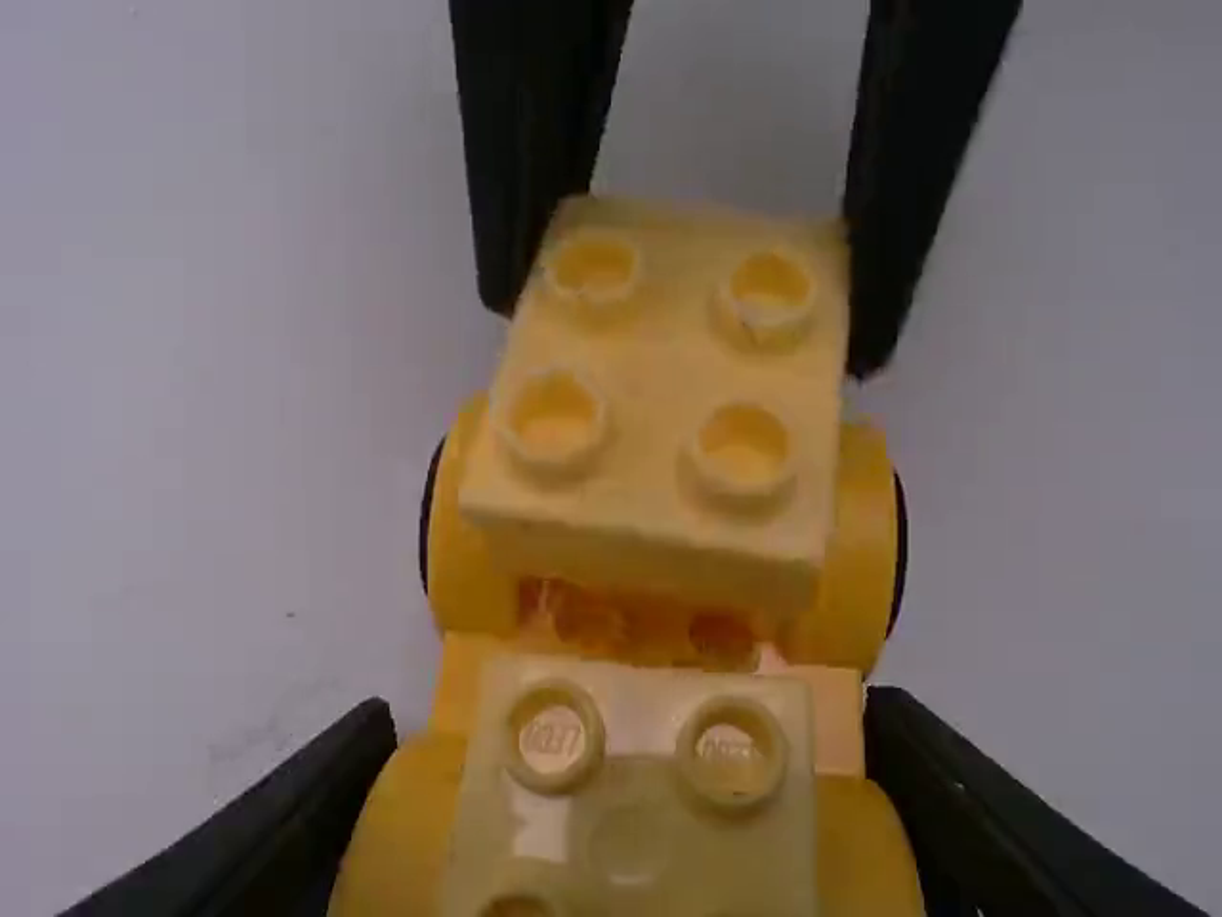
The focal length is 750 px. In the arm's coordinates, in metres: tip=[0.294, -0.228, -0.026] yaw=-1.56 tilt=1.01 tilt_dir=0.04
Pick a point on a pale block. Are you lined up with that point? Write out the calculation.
Pale block: at (650, 402)
Going straight down, the gripper lands at: (631, 736)
Error right in the image ≈ 0.004 m
Error up in the image ≈ 0.020 m
Image right, in the arm's axes = (cos(yaw), sin(yaw)) = (cos(-1.56), sin(-1.56)) = (0.011, -1.000)
Image up, in the arm's axes = (-sin(yaw), cos(yaw)) = (1.000, 0.011)
Move = error right × image right + error up × image up = 0.004 × (0.011, -1.000) + 0.020 × (1.000, 0.011) = (0.020, -0.004) m
Target = tip + move = (0.294, -0.228) + (0.020, -0.004) = (0.314, -0.232) m
Length of the move = √(0.020² + (-0.004)²) = 0.02040 m
Lined up (within 0.02 m)? 0.02040 ≥ 0.02, so no
